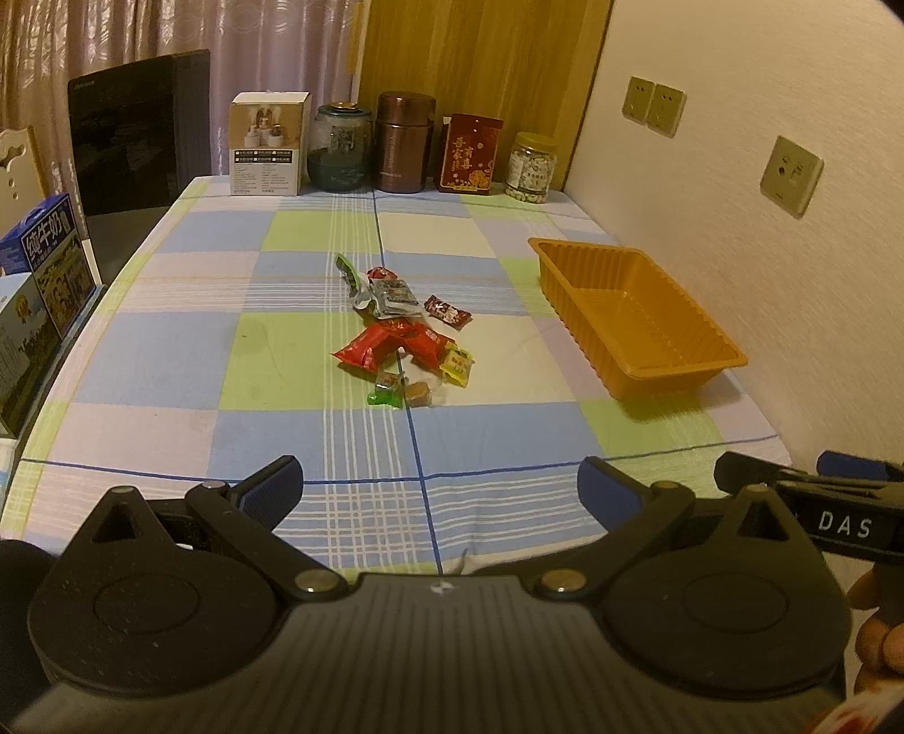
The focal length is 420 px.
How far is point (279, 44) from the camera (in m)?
1.175
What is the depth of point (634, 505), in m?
0.096
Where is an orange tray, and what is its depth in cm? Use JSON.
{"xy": [642, 332], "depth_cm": 53.7}
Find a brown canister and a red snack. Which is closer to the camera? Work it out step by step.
Brown canister: pixel (403, 131), depth ~ 70.0 cm
Red snack: pixel (368, 350), depth ~ 39.6 cm
Depths: 39.6 < 70.0
Closer to the camera: red snack
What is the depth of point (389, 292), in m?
0.460
